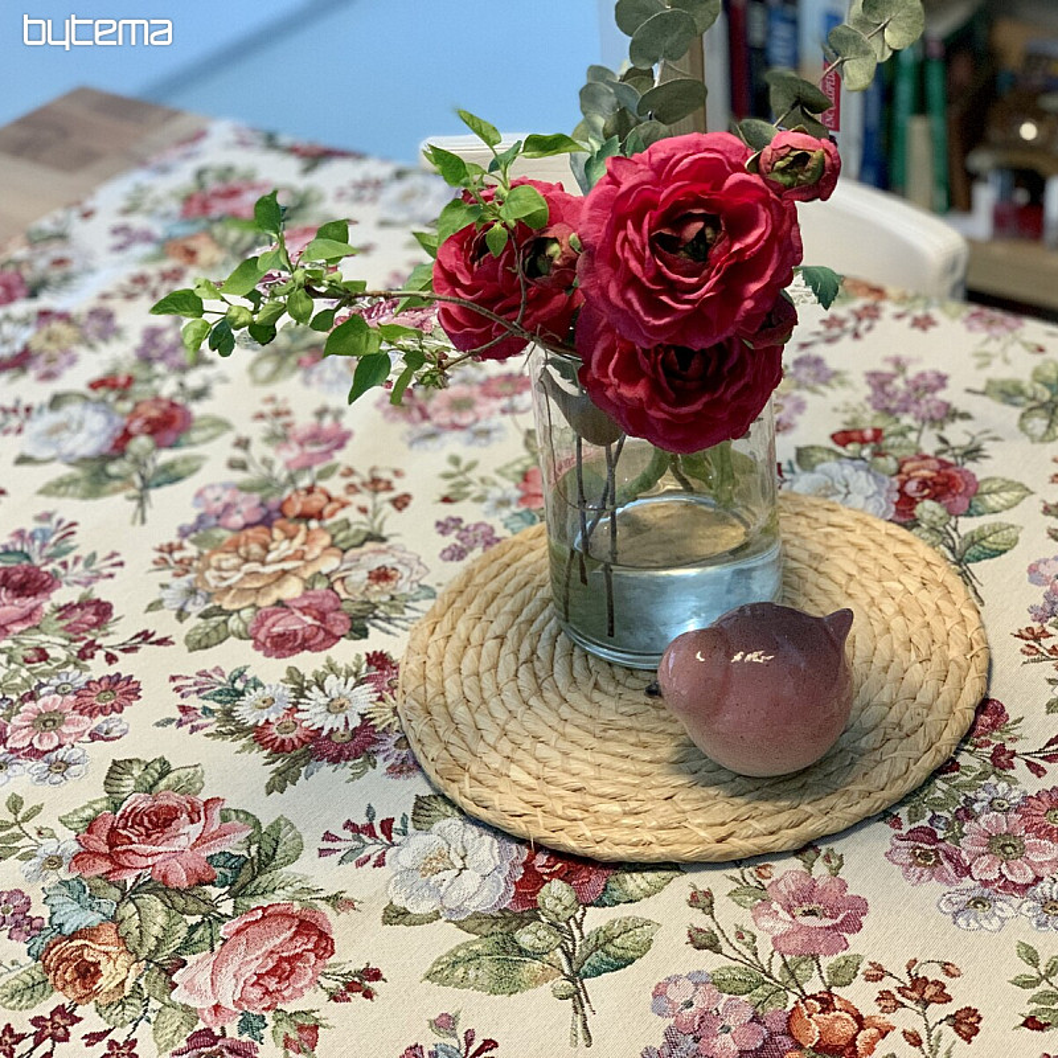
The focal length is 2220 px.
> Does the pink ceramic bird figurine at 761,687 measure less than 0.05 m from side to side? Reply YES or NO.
NO
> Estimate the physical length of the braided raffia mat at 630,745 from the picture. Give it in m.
approx. 0.301 m
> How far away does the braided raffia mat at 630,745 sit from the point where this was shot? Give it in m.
approx. 1.134 m
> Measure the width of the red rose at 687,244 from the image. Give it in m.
approx. 0.098 m
